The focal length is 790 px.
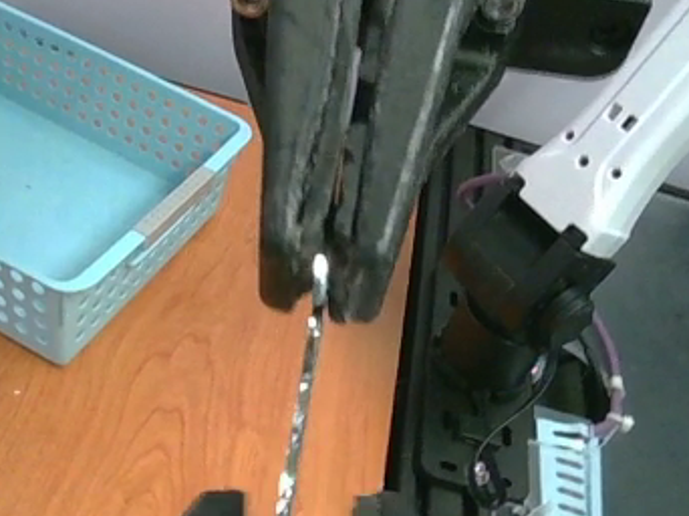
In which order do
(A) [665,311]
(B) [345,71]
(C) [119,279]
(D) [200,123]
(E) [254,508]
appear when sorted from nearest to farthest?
(B) [345,71], (E) [254,508], (C) [119,279], (D) [200,123], (A) [665,311]

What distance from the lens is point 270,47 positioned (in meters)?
0.084

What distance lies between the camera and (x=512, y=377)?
1.684 feet

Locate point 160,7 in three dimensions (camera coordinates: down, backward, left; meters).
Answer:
(-0.243, -0.752, 0.179)

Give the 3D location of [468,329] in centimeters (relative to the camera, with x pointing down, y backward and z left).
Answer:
(4.5, -50.3, -7.7)

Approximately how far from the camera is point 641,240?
72.0 cm

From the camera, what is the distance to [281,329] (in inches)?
21.42

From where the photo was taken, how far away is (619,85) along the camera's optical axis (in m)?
0.432

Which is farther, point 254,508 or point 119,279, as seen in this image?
point 119,279

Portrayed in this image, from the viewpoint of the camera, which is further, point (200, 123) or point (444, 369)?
point (200, 123)

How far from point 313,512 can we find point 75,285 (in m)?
0.186

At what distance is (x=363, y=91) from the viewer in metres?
0.085

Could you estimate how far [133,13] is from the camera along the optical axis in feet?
2.493

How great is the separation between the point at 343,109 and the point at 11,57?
24.00 inches

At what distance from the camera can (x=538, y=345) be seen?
461 mm

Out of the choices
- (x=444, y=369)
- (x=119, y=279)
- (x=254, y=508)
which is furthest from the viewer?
(x=444, y=369)

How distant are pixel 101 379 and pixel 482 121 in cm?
47.3

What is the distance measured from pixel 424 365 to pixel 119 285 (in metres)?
0.210

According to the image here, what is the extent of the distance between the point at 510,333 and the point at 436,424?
0.081m

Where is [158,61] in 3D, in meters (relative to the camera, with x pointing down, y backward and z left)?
(-0.200, -0.791, 0.190)

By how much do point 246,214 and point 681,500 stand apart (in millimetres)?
365

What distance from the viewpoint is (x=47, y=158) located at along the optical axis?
23.57 inches

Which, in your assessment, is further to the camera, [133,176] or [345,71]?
[133,176]
